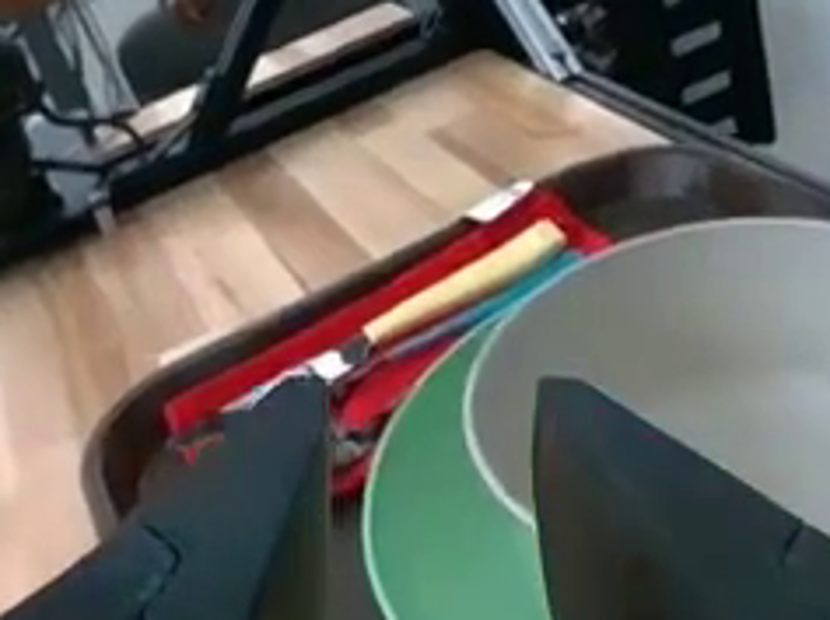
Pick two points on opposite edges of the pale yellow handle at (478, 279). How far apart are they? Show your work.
True span ≈ 11.4 cm
Opposite edges: (368, 344), (561, 231)
Apparent span = √((561 - 368)² + (344 - 231)²) = 224 px
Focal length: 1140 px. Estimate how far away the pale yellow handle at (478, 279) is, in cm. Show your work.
Distance = focal length × true span / apparent span = 1140 × 11.4 / 224 = 58.0 cm
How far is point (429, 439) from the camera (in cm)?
45.0
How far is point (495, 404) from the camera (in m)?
0.40
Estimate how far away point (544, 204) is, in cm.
59.3
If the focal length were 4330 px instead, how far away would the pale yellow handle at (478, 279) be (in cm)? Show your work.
Distance = focal length × true span / apparent span = 4330 × 11.4 / 224 = 220.4 cm
